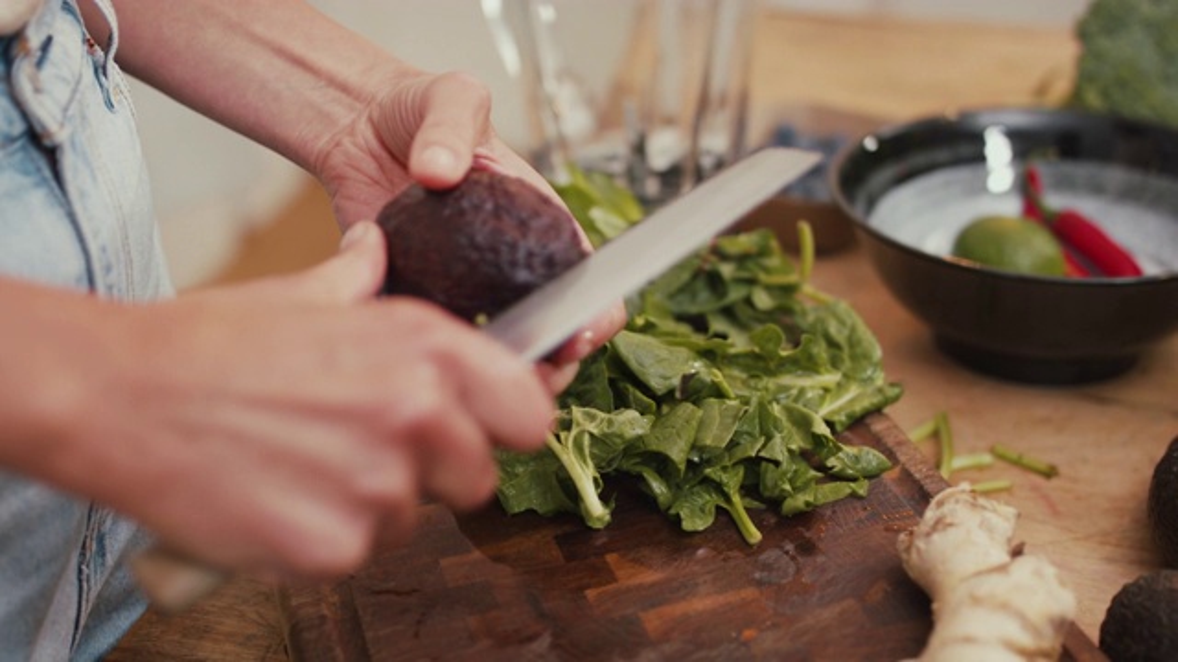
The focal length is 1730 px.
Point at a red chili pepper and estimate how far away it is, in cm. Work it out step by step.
Position in the image: (1077, 232)
Endpoints: (1024, 188), (1131, 276)
Size in the image = sqrt((1131 - 1024)^2 + (276 - 188)^2) = 139 px
True size ≈ 8.1 cm
Distance = focal length * true size / size in the image = 1730 * 8.1 / 139 = 100.8 cm
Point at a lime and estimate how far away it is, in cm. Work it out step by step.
Position in the image: (1011, 245)
Endpoints: (958, 236), (1062, 256)
Size in the image = sqrt((1062 - 958)^2 + (256 - 236)^2) = 106 px
True size ≈ 5.9 cm
Distance = focal length * true size / size in the image = 1730 * 5.9 / 106 = 96.3 cm
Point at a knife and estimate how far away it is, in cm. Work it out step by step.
Position in the image: (564, 308)
Endpoints: (150, 594), (812, 153)
Size in the image = sqrt((812 - 150)^2 + (594 - 153)^2) = 795 px
True size ≈ 30.9 cm
Distance = focal length * true size / size in the image = 1730 * 30.9 / 795 = 67.2 cm
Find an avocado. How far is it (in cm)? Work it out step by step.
Position in the image: (477, 243)
Endpoints: (389, 249), (580, 236)
Size in the image = sqrt((580 - 389)^2 + (249 - 236)^2) = 191 px
True size ≈ 7.5 cm
Distance = focal length * true size / size in the image = 1730 * 7.5 / 191 = 67.9 cm
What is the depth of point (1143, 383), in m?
0.974
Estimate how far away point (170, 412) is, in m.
0.542
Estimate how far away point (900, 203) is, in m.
1.045
